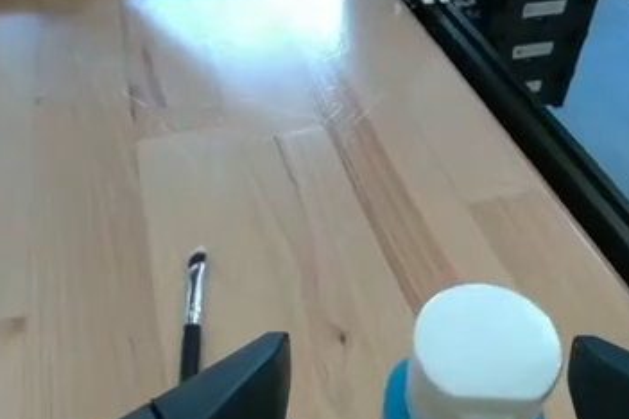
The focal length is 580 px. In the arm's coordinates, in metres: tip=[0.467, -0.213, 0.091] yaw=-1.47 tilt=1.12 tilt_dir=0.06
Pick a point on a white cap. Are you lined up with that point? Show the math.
White cap: at (486, 346)
Spot straight below the gripper: (428, 359)
Offset right in the picture ≈ 0.010 m
Offset up in the picture ≈ -0.003 m
Picture right, in the arm's axes = (cos(yaw), sin(yaw)) = (cos(-1.47), sin(-1.47)) = (0.101, -0.995)
Picture up, in the arm's axes = (-sin(yaw), cos(yaw)) = (0.995, 0.101)
Move = offset right · picture right + offset up · picture up = 0.010 · (0.101, -0.995) + (-0.003) · (0.995, 0.101) = (-0.002, -0.010) m
Goal = tip + move = (0.467, -0.213) + (-0.002, -0.010) = (0.465, -0.223) m
Distance to move = √((-0.002)² + (-0.010)²) = 0.010 m
Lined up (within 0.02 m)? 0.010 < 0.02, so yes
